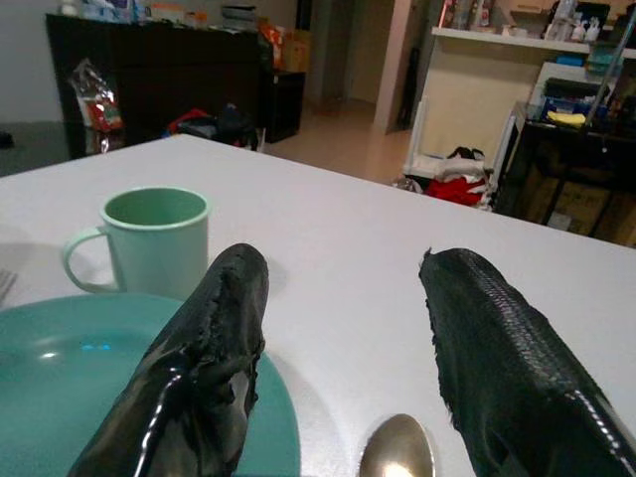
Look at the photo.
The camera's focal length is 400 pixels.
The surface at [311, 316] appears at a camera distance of 35 cm.
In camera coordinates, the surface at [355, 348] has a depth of 32 cm.
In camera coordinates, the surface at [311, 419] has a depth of 25 cm.
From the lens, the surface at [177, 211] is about 35 cm away.
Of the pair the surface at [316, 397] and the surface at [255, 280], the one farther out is the surface at [316, 397].
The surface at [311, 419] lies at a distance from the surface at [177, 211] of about 21 cm.
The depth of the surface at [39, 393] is 24 cm.
